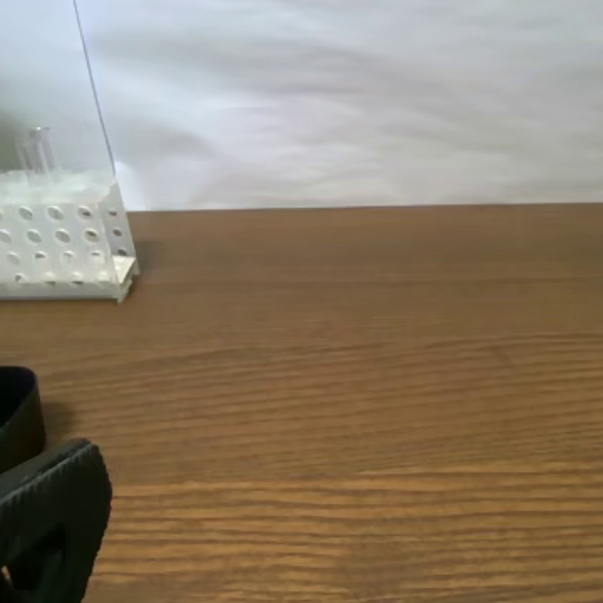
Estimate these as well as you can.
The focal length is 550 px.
If I'm looking through this camera, how far away is the rack seen at (0, 235) in cm? Reply in plain English.
Answer:
It's about 42.5 centimeters away.
Sideways distance, fingertips to the rack seen at (0, 235) in cm? Reply in plain English.
Answer:
My estimate is 29.5 centimeters to the left.
